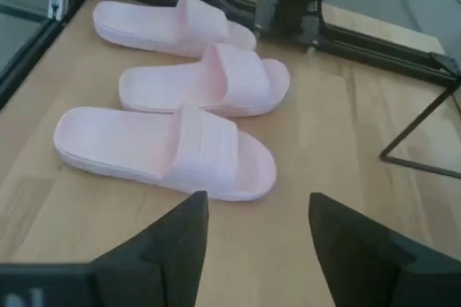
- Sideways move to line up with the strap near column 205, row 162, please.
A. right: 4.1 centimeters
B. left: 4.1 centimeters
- B
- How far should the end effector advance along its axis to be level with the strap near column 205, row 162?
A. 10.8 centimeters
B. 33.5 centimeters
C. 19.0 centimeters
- C
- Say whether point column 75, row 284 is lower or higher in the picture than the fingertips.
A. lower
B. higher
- A
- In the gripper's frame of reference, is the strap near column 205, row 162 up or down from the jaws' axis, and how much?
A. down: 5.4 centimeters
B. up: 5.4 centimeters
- A
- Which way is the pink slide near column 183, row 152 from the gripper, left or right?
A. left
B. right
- A
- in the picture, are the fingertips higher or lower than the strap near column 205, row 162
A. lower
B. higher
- A
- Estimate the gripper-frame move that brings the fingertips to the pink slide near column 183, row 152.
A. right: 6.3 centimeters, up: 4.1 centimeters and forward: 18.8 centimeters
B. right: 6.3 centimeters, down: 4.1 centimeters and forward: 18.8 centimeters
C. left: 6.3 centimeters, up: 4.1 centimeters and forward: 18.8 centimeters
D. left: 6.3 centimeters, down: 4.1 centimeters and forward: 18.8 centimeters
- D
